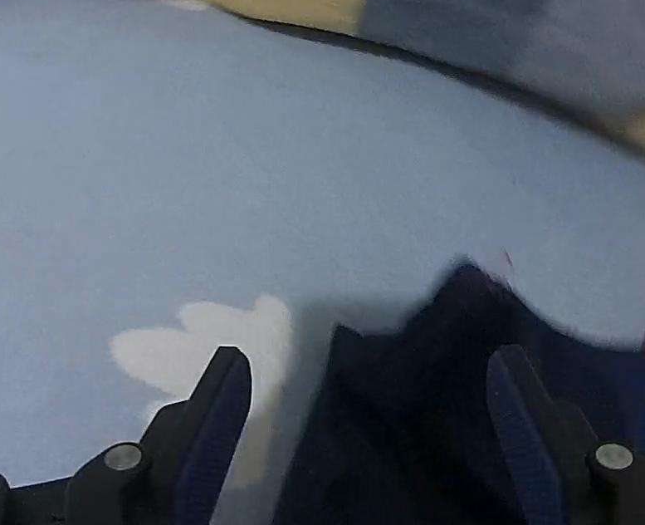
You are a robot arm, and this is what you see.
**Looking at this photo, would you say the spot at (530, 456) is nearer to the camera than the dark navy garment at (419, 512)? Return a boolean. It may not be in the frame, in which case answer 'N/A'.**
true

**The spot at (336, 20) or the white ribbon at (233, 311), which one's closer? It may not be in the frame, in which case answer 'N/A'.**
N/A

